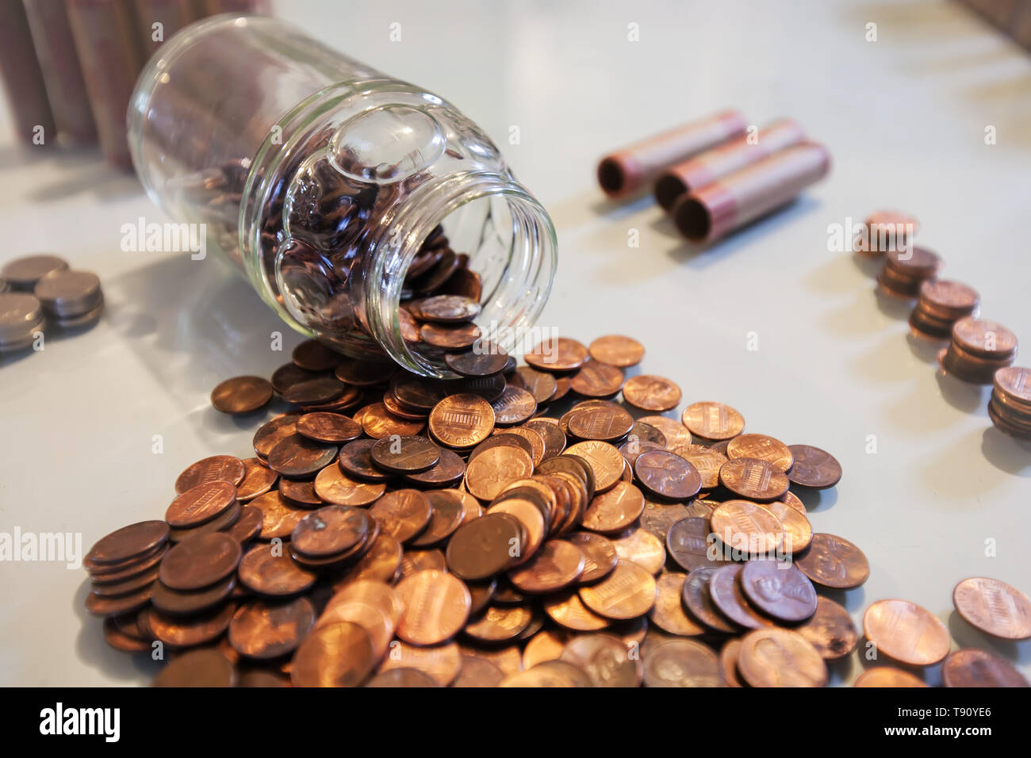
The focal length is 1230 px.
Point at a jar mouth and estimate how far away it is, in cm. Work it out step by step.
Location: (490, 250)
Edge pixels: (370, 330), (542, 206)
Span in pixels = sqrt((542 - 370)^2 + (330 - 206)^2) = 212 px
Real span ≈ 5.8 cm
Depth = focal length * real span / span in pixels = 1230 * 5.8 / 212 = 33.7 cm
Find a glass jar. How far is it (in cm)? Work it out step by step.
Location: (335, 185)
Edge pixels: (143, 71), (542, 306)
Span in pixels = sqrt((542 - 143)^2 + (306 - 71)^2) = 463 px
Real span ≈ 12.3 cm
Depth = focal length * real span / span in pixels = 1230 * 12.3 / 463 = 32.7 cm
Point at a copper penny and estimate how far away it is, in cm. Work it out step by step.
Location: (191, 626)
Edge pixels: (151, 631), (232, 619)
Span in pixels = sqrt((232 - 151)^2 + (631 - 619)^2) = 82 px
Real span ≈ 1.8 cm
Depth = focal length * real span / span in pixels = 1230 * 1.8 / 82 = 27.0 cm
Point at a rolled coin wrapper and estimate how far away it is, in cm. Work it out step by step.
Location: (749, 192)
Edge pixels: (676, 227), (829, 155)
Span in pixels = sqrt((829 - 676)^2 + (227 - 155)^2) = 169 px
Real span ≈ 5.6 cm
Depth = focal length * real span / span in pixels = 1230 * 5.6 / 169 = 40.8 cm
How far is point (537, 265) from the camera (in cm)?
34.3
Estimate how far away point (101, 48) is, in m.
0.41
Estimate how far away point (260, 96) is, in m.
0.34
